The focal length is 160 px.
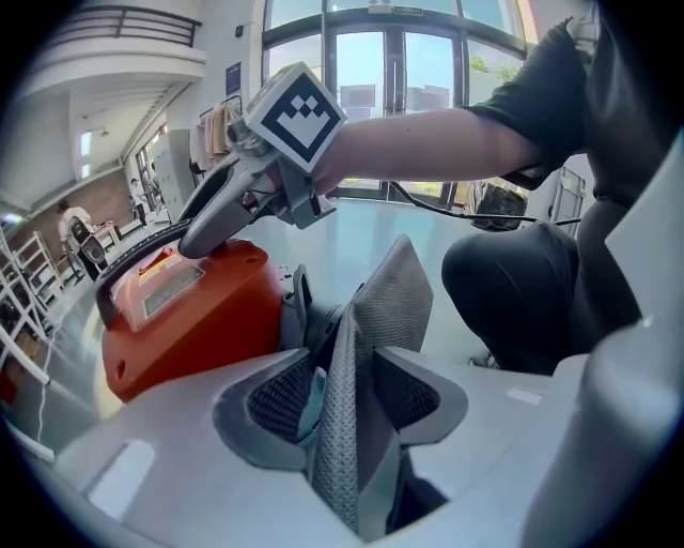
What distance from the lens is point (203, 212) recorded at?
124 mm

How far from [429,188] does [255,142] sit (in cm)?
229.7

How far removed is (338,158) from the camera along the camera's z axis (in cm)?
16.9

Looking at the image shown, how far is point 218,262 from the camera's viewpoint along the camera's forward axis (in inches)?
5.44

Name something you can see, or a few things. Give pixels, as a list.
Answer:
- grey mesh dust bag (390, 300)

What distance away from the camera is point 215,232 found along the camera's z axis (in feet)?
0.45

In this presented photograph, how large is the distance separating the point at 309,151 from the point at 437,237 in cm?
137.0

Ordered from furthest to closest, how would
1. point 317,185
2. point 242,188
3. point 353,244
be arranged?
point 353,244
point 317,185
point 242,188

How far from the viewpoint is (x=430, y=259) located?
0.94 m

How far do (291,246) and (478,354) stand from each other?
3.735 ft

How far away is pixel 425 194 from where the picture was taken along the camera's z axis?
1860mm

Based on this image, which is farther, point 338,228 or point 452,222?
point 452,222

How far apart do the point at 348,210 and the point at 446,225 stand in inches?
40.88

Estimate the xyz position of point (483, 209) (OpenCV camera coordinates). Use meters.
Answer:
(1.525, -0.653, 1.336)

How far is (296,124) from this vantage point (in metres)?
0.10

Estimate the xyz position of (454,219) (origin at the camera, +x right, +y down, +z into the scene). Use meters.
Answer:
(1.309, -0.579, 1.596)

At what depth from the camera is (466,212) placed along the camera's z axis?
1614mm
